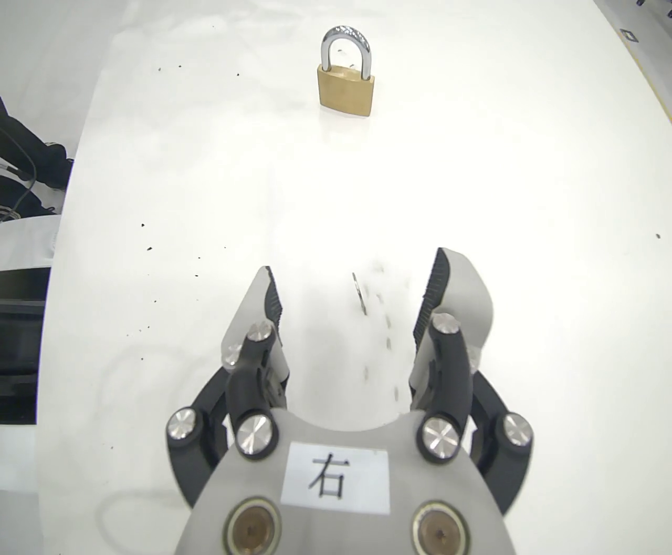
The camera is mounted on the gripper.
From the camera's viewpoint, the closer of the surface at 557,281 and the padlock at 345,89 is the surface at 557,281.
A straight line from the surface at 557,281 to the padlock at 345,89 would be 8 in long.
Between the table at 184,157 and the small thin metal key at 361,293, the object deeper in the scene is the table.
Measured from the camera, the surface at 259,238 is 7 in away.
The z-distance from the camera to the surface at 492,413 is 3 in.
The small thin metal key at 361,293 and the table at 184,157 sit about 7 in from each other.
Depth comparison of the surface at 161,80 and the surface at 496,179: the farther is the surface at 161,80.
